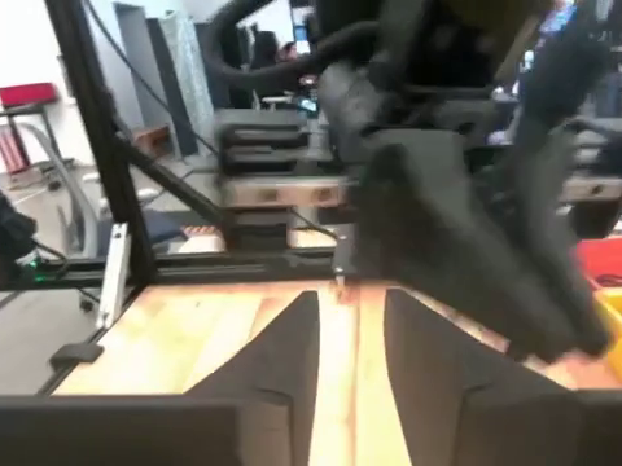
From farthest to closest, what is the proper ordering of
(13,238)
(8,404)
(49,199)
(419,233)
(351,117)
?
(49,199) → (13,238) → (351,117) → (419,233) → (8,404)

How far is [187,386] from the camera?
1.459 feet

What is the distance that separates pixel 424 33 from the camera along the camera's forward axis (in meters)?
0.150

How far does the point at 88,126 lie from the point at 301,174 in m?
0.512

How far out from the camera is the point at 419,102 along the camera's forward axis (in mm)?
161

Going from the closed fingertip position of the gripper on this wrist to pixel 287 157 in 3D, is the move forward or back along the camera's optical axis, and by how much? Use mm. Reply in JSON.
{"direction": "forward", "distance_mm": 45}

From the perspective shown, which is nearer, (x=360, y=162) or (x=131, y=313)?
(x=360, y=162)

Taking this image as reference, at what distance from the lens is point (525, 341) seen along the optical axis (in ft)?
0.366

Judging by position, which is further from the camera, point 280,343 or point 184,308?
point 184,308

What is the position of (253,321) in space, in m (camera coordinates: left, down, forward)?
(0.074, 0.114, 0.541)

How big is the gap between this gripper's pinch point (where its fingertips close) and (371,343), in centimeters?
38.5

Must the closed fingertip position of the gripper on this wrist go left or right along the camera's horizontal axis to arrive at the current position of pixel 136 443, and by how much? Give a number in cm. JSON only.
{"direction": "left", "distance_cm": 2.6}

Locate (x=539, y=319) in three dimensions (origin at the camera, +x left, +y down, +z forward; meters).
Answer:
(-0.059, 0.022, 0.108)

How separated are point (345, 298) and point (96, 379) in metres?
0.314

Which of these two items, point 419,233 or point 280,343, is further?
point 419,233

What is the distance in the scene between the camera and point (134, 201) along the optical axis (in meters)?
0.607

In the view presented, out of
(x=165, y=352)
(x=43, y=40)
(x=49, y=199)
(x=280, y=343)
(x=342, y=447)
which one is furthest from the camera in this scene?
(x=43, y=40)

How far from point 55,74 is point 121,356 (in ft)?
18.189

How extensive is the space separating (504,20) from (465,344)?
0.127 m

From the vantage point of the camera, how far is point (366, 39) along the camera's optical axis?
174mm

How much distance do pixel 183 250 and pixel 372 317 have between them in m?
0.386

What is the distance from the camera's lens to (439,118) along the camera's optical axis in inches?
6.40

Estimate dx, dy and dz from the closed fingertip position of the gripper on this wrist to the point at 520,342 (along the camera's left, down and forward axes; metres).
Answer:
(-0.046, 0.011, 0.004)

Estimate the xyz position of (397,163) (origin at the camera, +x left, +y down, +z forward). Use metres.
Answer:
(-0.028, -0.022, 0.136)

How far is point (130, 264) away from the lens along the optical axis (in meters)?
0.645

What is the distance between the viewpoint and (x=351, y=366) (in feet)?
1.461

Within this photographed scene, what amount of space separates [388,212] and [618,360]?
360mm
